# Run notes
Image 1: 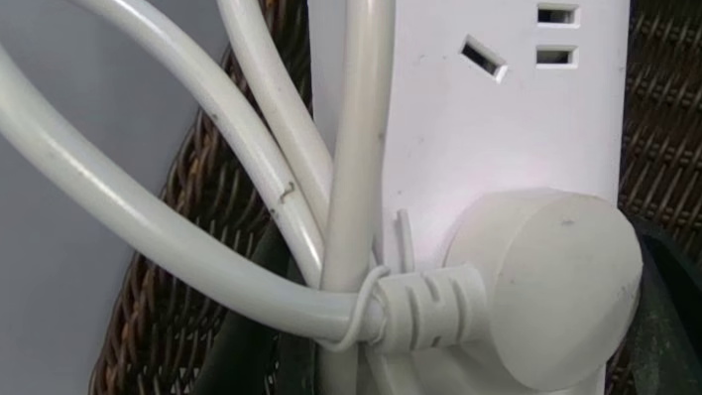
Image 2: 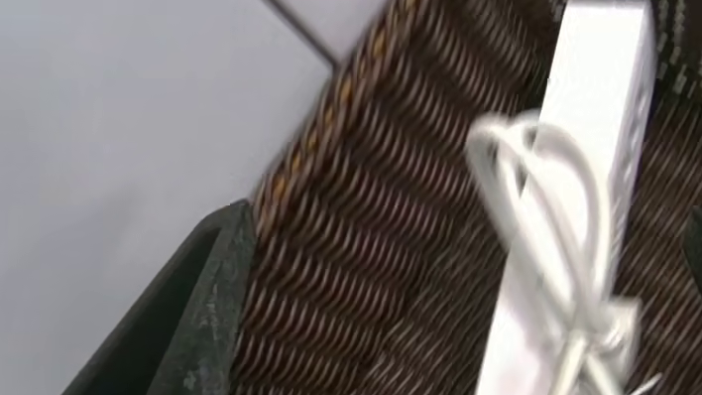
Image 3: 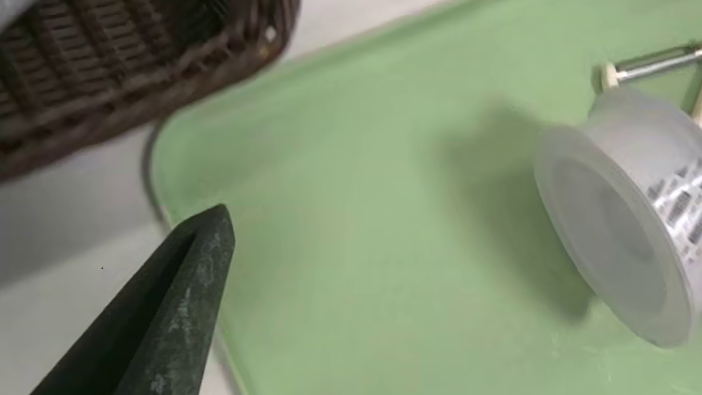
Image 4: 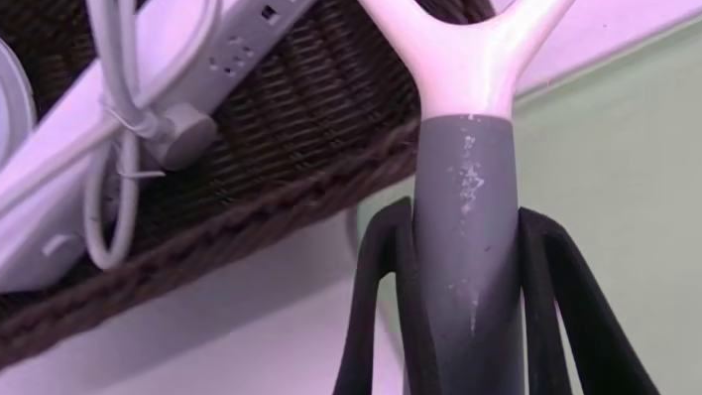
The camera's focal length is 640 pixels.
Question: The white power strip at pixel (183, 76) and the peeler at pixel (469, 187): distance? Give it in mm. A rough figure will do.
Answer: 184 millimeters.

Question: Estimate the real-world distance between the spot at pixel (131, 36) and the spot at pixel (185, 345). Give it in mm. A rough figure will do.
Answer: 162 millimeters.

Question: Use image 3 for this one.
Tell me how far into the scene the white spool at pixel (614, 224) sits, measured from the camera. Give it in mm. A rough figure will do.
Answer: 258 millimeters.

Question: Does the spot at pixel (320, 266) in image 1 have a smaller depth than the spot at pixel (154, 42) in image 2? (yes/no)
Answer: Yes.

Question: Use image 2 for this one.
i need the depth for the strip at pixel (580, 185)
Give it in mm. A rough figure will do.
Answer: 216 millimeters.

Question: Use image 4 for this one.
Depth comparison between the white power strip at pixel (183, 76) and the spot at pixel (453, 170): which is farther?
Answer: The white power strip at pixel (183, 76).

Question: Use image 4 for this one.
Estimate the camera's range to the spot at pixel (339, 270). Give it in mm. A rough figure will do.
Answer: 322 millimeters.

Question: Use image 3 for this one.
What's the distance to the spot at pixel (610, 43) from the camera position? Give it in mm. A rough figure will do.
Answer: 331 millimeters.

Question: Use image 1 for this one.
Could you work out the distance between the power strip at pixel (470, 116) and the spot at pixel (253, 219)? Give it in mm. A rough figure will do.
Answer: 142 millimeters.

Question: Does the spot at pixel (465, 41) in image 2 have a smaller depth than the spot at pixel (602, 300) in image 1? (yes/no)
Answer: No.

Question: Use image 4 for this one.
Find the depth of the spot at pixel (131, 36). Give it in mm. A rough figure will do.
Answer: 258 millimeters.

